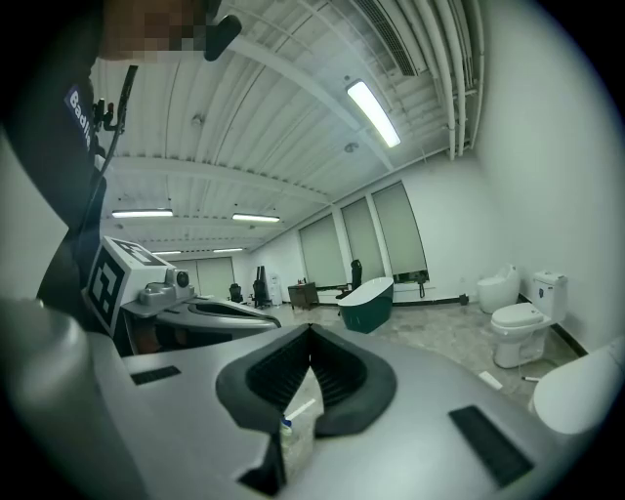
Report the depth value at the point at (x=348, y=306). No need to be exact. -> ~2.0 meters
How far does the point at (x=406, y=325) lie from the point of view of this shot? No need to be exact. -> ~1.9 meters
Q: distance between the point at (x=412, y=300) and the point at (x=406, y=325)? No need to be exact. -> ~0.9 meters
